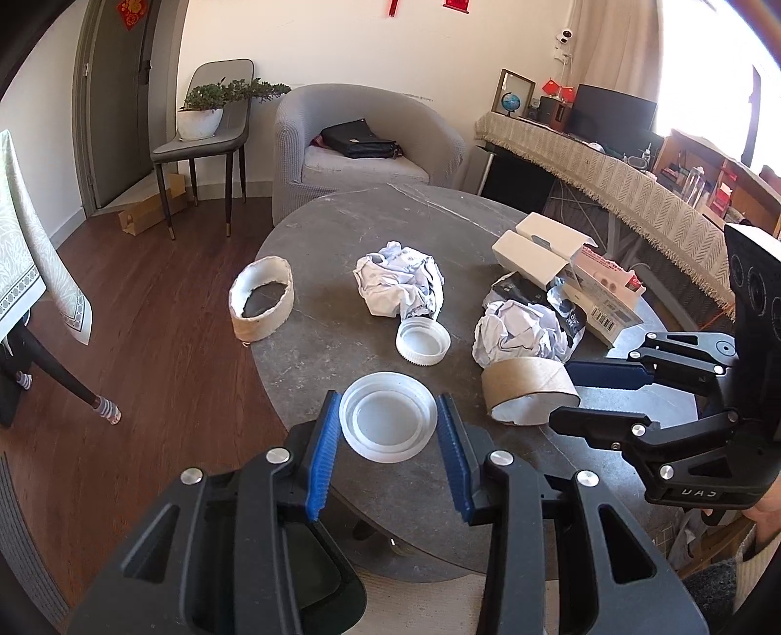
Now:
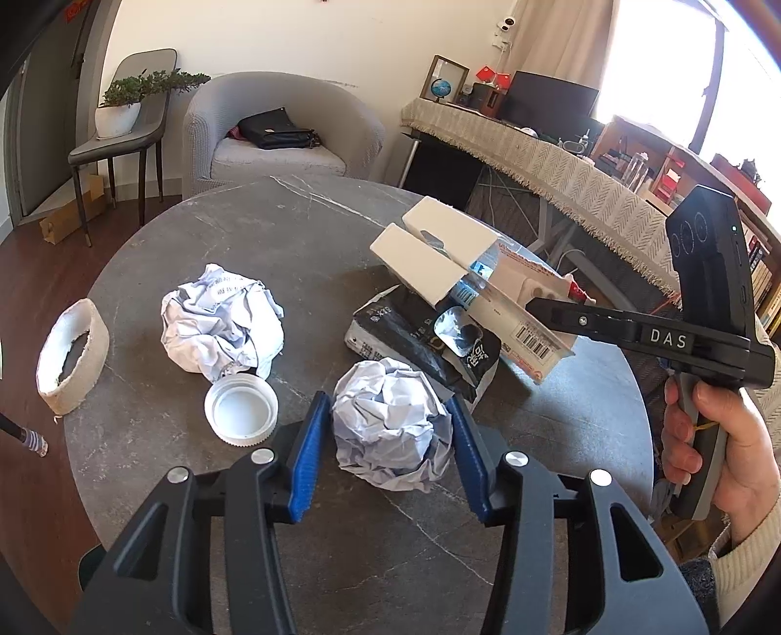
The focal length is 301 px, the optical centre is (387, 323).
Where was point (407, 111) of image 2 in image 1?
[480, 124]
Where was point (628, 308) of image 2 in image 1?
[688, 324]
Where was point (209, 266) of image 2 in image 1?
[390, 243]
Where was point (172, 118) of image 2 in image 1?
[254, 124]
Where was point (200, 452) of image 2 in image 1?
[391, 368]
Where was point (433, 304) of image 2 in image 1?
[545, 283]
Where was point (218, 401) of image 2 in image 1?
[402, 335]
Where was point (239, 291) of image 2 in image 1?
[421, 261]
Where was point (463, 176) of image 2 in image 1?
[537, 189]
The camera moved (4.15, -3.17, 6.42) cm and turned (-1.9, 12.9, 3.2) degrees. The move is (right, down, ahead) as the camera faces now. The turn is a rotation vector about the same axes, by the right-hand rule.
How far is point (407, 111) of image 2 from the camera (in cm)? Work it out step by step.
Same point in image 1: (480, 124)
Lens distortion: too large to triangulate
Depth by eye ≈ 136.1 cm
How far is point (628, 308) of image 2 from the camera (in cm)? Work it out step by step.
Same point in image 1: (688, 324)
Lens distortion: too large to triangulate
Depth by eye ≈ 79.9 cm
